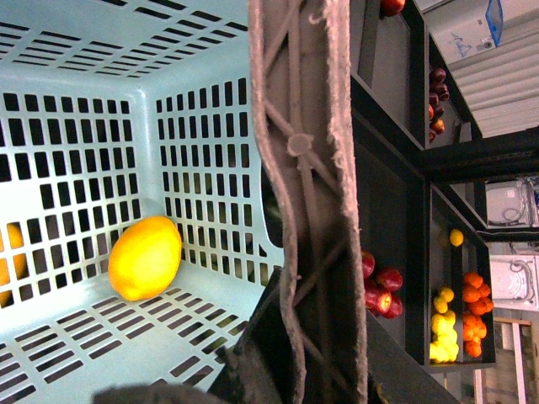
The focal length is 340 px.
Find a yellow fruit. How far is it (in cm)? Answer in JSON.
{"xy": [145, 260], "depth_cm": 30.0}
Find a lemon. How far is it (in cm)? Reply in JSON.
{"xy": [13, 231], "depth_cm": 25.9}
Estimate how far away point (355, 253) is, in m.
0.069
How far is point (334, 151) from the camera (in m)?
0.069
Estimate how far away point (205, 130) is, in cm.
29.3
